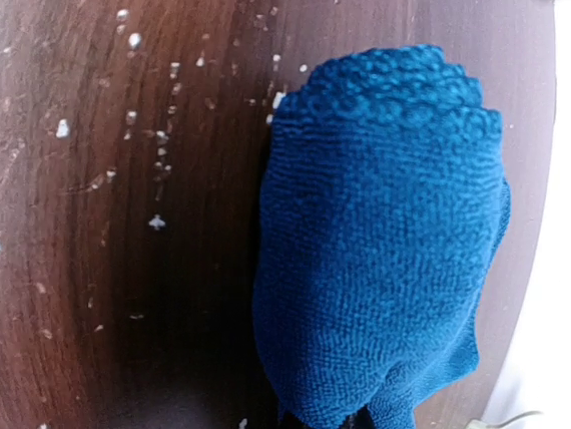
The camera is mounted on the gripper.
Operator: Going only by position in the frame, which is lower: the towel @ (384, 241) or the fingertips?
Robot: the fingertips
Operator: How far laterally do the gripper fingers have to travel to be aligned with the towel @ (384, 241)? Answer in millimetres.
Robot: 10 millimetres right
